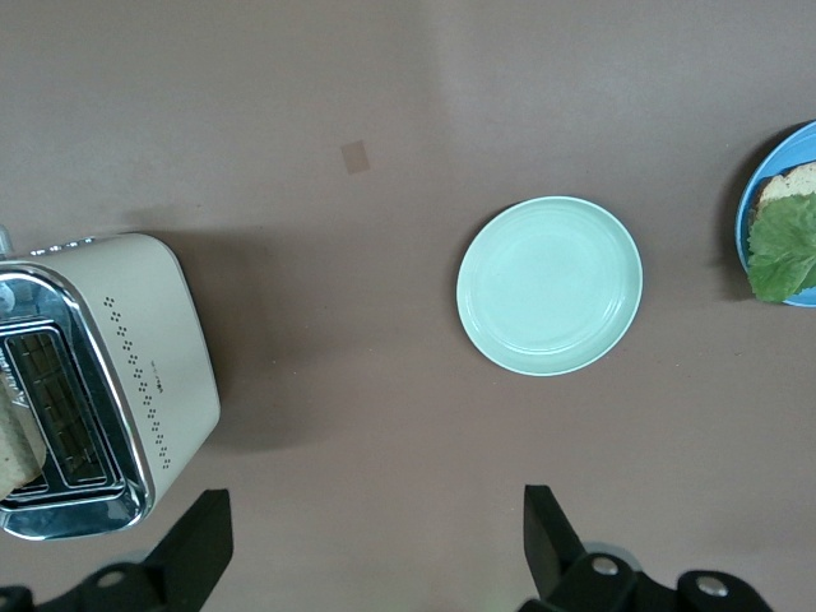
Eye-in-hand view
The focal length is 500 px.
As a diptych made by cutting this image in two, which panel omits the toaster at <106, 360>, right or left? right
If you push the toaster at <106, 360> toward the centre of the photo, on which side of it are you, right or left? left
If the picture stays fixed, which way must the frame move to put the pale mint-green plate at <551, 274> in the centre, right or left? right
